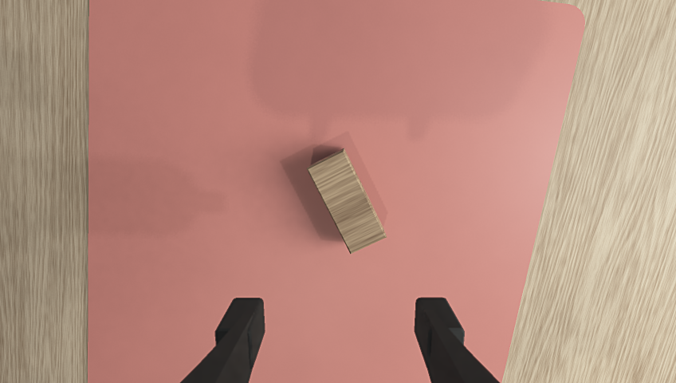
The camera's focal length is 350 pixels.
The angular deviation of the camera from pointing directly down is 10°.
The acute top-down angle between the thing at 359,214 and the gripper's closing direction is 64°.
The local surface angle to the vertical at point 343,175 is 90°.
